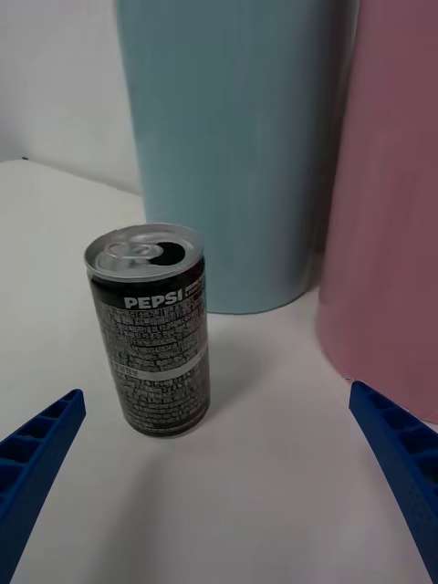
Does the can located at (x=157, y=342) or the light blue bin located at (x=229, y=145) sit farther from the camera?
The light blue bin.
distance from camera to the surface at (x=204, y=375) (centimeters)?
Approximately 19.3 centimeters.
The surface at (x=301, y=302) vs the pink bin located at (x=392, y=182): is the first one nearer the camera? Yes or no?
No.
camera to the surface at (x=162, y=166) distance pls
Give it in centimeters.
Approximately 24.0 centimeters.
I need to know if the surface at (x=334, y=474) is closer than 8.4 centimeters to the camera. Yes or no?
No.
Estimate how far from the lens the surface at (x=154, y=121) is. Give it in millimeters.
Approximately 225 millimeters.
